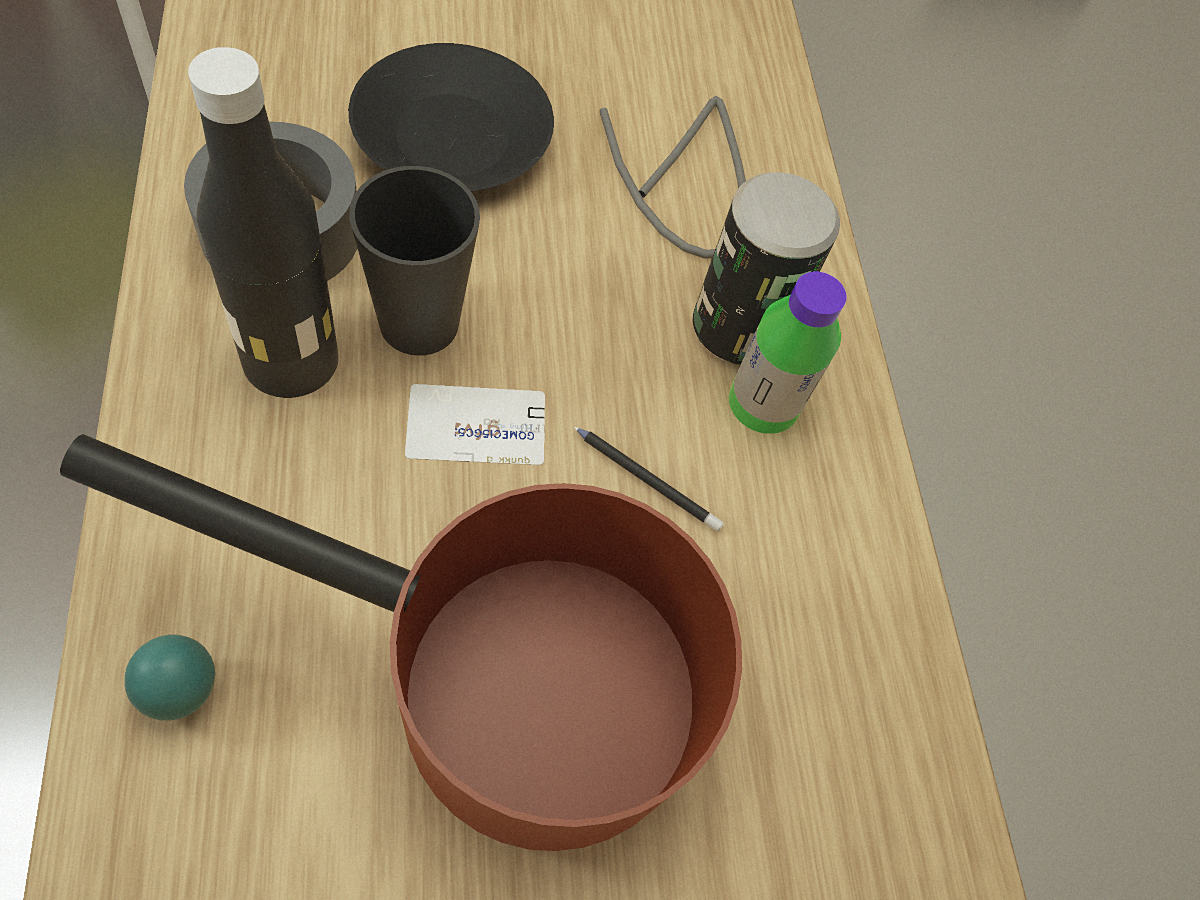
Input: In this photo, does the plate at (452, 113) lie less than 150 cm from the point the shot was taken from?
a: Yes
b: No
Output: a
Input: In this photo, does the card at (475, 425) lie less than 30 cm from the point the shot was taken from?
a: Yes
b: No
Output: b
Input: In this photo, does the surface at (471, 5) lie less than 43 cm from the point the shot was taken from?
a: No
b: Yes
Output: a
